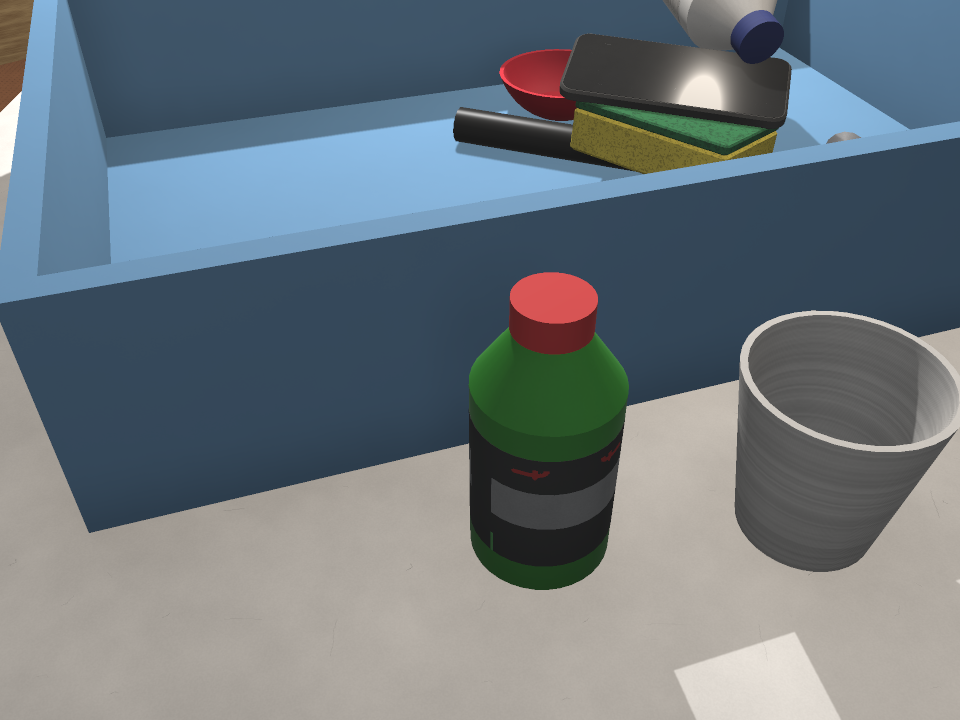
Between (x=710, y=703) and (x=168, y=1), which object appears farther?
(x=168, y=1)

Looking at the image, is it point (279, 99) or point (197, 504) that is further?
point (279, 99)

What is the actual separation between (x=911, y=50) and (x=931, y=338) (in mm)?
286

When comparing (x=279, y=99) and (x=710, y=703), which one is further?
(x=279, y=99)

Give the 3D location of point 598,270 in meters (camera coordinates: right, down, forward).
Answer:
(0.051, -0.038, 0.388)

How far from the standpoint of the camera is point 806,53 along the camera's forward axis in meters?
0.776

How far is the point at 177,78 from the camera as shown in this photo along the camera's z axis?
0.661 m

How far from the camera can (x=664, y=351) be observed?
43.3 cm

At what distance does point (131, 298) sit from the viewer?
326mm

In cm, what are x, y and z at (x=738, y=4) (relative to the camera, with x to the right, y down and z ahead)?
(16.3, -22.4, 57.1)

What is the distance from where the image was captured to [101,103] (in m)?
0.655

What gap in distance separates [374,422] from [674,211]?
0.518ft

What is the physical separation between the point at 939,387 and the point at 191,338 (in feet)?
0.937

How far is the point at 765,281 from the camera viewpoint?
426 mm

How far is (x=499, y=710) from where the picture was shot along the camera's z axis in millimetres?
324

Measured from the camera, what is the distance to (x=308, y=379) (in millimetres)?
374

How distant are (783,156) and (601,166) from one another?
250mm
